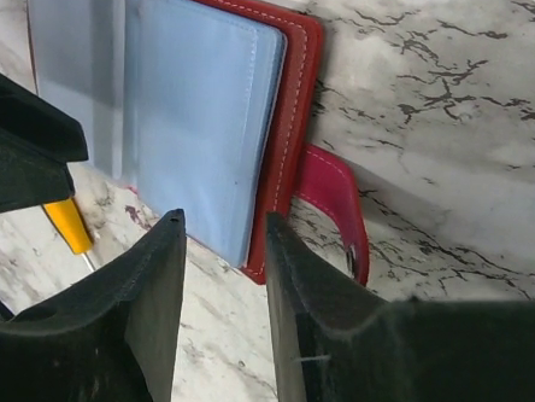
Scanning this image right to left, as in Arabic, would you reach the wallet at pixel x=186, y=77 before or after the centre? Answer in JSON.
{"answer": "after"}
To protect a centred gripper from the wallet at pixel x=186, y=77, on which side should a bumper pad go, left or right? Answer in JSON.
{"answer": "left"}
